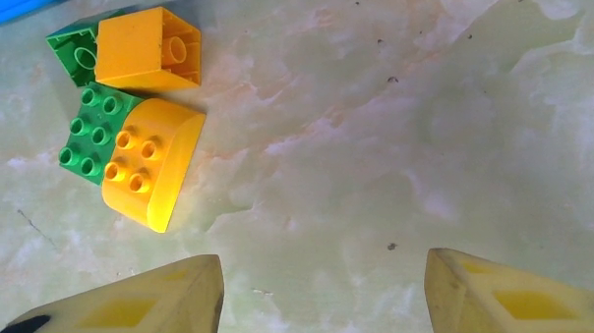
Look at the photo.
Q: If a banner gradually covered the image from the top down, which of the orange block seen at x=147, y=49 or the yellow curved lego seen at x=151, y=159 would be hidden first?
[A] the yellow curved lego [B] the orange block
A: B
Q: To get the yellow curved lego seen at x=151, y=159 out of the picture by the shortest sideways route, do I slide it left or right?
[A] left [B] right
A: A
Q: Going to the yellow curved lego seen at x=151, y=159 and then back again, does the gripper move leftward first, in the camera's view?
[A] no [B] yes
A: B
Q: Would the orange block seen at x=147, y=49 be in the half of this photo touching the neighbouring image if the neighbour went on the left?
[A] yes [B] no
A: A
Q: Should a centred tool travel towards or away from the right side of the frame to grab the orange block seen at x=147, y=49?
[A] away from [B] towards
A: A
